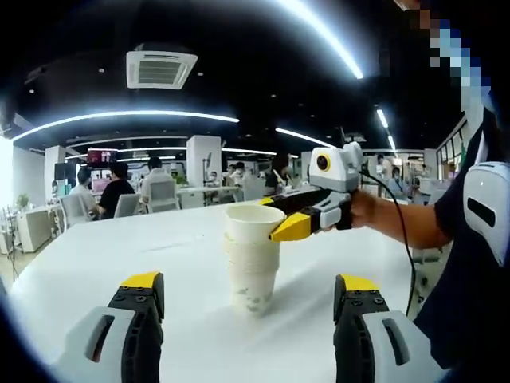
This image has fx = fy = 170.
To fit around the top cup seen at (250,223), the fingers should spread 0.06 m.
